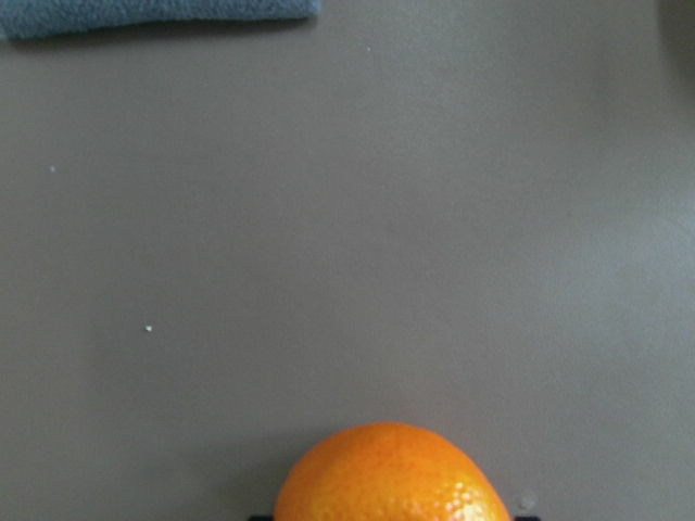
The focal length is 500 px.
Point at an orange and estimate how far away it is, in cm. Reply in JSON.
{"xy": [377, 471], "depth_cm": 13.1}
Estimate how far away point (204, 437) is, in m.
0.174
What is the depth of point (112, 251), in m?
0.181
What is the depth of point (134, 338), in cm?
17.8
